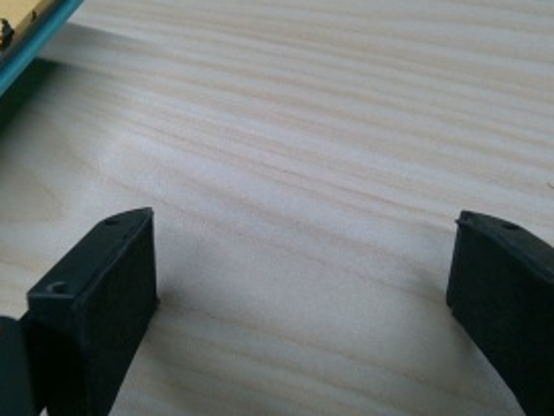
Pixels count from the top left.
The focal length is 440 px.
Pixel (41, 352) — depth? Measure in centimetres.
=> ~6.0cm
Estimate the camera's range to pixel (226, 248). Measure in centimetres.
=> ~11.1cm
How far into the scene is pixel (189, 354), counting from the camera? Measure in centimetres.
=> ~9.8cm
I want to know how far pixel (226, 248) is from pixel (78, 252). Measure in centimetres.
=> ~4.6cm
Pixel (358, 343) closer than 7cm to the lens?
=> no
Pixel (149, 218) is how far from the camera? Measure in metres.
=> ~0.084m
